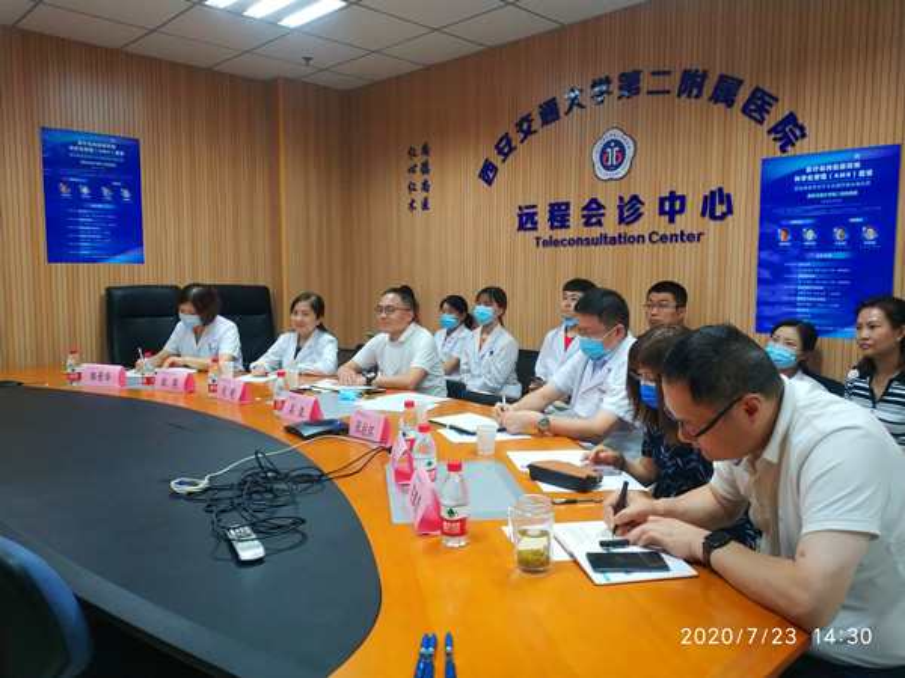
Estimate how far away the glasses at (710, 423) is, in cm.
157.0
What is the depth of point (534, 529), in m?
1.647
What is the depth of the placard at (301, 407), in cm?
352.0
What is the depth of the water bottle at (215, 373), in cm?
403.2
